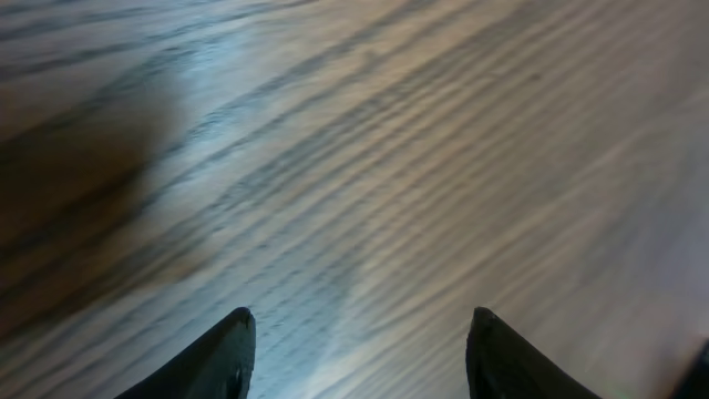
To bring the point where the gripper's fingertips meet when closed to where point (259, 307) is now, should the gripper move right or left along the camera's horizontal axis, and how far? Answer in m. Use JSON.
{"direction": "left", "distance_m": 0.032}

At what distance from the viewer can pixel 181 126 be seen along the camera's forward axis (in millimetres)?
99

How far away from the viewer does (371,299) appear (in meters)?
0.15

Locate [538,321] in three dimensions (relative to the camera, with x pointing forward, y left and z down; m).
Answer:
(0.225, -0.115, 0.076)

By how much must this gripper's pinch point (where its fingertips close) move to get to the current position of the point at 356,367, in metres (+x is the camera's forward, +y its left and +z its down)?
(0.057, -0.001, 0.037)

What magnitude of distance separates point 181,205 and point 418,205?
0.09m

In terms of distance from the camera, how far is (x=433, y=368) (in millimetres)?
180

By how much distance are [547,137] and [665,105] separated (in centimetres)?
14.3

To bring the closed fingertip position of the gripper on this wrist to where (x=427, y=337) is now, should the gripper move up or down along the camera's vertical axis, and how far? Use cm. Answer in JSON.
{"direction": "down", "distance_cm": 3.2}

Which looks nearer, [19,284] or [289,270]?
[19,284]

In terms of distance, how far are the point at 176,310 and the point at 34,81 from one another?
0.07 m

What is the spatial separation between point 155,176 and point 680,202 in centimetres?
40.3

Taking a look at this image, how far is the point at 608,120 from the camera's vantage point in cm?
22.0

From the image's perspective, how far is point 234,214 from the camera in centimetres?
11.2

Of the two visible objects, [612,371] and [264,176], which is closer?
[264,176]

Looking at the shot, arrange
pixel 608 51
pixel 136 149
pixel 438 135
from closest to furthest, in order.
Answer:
pixel 136 149
pixel 438 135
pixel 608 51

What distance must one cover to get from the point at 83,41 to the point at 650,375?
0.52 meters

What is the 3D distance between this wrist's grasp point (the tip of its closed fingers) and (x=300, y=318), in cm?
4.3

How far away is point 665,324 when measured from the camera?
0.36 meters

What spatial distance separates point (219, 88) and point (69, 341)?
0.263 ft

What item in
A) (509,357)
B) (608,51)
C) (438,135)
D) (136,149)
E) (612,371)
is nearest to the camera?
(509,357)

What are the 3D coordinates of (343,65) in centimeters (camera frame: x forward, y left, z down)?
(12.1, 0.4, -4.5)

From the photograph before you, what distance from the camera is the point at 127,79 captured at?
91 millimetres

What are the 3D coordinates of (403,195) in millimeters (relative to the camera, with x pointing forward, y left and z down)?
(146, -20, -2)

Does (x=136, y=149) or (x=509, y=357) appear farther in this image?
(x=136, y=149)

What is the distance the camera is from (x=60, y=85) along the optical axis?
3.32 inches

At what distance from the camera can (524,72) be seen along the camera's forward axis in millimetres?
170
